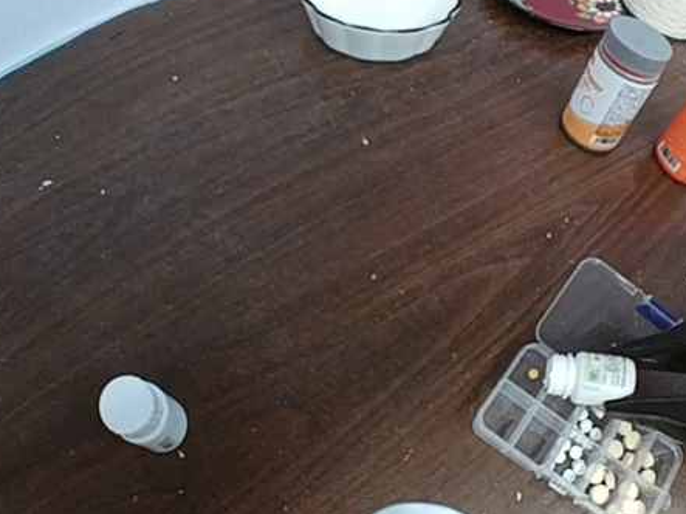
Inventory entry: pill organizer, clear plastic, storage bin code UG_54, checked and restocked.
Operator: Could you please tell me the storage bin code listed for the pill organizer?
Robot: The storage bin code listed is UG_54.
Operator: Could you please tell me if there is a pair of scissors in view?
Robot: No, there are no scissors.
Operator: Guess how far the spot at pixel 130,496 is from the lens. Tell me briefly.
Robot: About 26.2 centimetres from the camera.
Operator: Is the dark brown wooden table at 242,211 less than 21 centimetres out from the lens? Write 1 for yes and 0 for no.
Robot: 0
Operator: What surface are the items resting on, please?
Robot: A dark brown wooden table.
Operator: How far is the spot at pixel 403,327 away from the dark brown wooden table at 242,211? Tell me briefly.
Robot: 13.5 centimetres or so.
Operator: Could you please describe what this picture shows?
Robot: A gripper holds a small white bottle over an open, clear compartment box of pills on a dark wooden table, with other bottles and some dishes around it.
